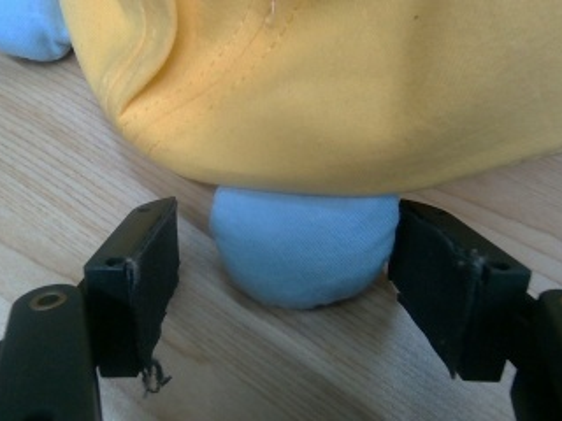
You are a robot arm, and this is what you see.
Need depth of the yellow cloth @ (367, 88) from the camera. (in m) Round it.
Close to 0.08 m.
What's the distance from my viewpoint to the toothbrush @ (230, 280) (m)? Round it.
This photo doesn't show any toothbrush.
